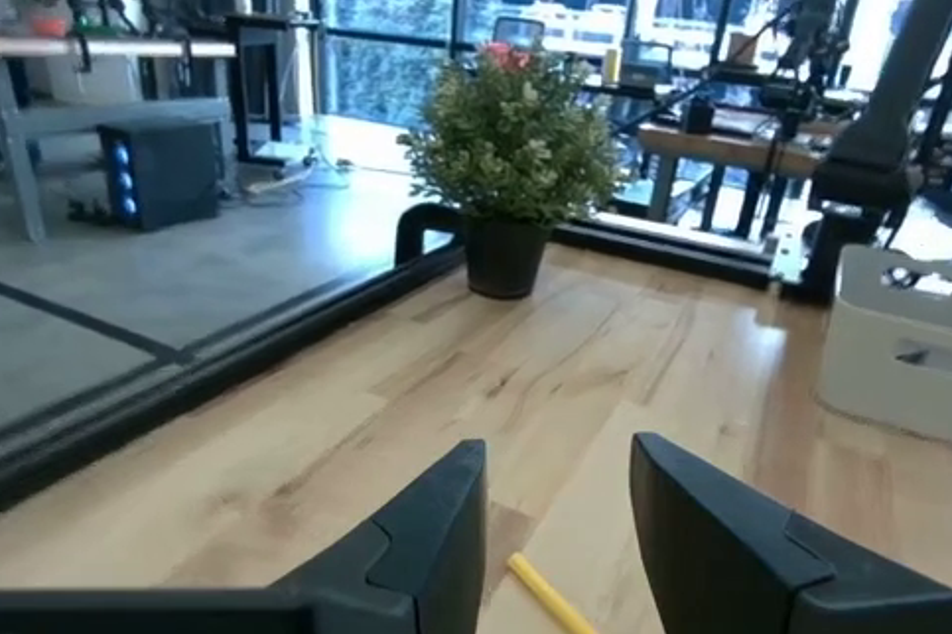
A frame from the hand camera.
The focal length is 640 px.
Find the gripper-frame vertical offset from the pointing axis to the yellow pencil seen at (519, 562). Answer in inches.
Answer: down by 5.7
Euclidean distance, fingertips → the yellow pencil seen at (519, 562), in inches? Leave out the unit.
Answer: 8.4
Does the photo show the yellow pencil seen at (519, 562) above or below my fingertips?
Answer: below
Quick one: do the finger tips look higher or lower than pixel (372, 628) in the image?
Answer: higher
